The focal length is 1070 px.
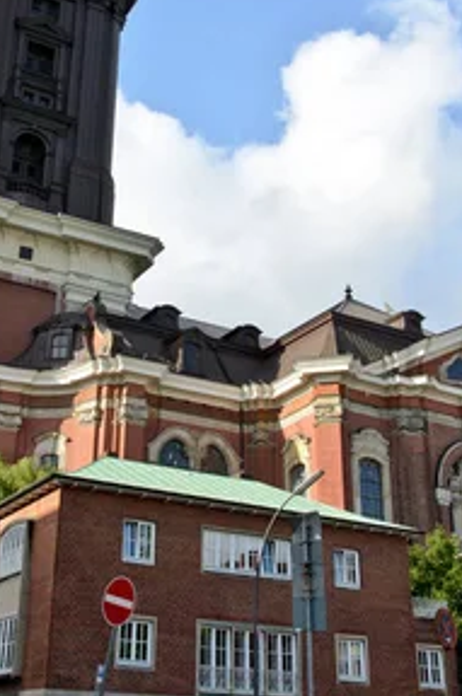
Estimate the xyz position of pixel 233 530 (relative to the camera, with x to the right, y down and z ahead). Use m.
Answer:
(0.04, 4.75, 28.40)

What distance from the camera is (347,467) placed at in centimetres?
4620

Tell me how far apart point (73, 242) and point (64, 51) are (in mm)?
12634

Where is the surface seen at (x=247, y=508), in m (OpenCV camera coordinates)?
(0.43, 4.22, 28.63)

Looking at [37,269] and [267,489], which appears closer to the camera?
[267,489]

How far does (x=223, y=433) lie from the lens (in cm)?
4965

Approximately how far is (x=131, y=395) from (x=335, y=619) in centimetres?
1906

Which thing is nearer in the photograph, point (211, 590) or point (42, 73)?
point (211, 590)

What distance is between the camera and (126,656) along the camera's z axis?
25.9 meters

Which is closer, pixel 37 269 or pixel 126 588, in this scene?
pixel 126 588

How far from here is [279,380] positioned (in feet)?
164

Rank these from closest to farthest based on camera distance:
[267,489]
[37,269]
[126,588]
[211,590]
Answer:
[126,588]
[211,590]
[267,489]
[37,269]

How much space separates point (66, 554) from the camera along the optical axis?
83.9ft

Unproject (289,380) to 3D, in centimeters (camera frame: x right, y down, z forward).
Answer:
(261, 145, 4895)

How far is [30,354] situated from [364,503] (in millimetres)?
17013

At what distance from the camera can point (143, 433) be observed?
151ft

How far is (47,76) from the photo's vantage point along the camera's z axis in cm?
5895

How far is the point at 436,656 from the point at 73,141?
119 ft

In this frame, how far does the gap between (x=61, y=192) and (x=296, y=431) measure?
19.0m

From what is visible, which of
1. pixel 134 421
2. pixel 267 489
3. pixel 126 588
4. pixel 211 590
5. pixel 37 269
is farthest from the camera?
pixel 37 269

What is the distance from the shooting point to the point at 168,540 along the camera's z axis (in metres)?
27.1

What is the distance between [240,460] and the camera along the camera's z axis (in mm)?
49821

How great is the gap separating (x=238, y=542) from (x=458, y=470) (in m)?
23.2
